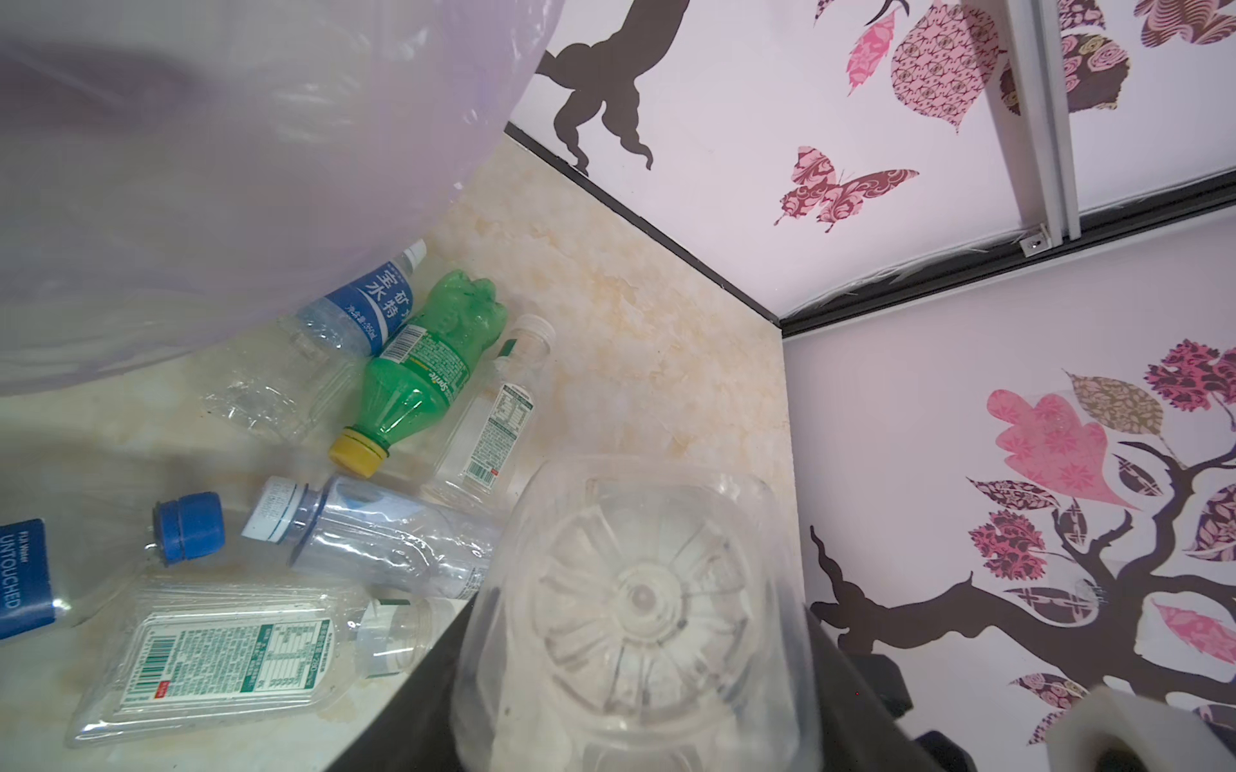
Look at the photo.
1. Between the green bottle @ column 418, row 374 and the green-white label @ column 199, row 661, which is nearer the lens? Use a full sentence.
Between the green-white label @ column 199, row 661 and the green bottle @ column 418, row 374, the one that comes first in depth is the green-white label.
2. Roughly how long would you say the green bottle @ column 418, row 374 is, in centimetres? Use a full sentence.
The physical length of the green bottle @ column 418, row 374 comes to roughly 16.1 centimetres.
